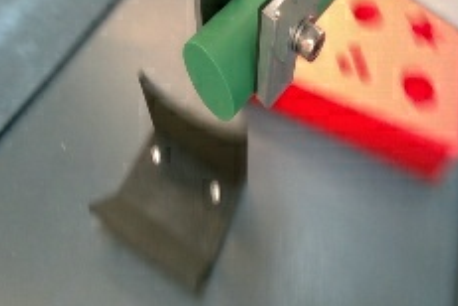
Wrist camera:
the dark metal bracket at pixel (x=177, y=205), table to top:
6 centimeters
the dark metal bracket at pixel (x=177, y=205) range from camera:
32 centimeters
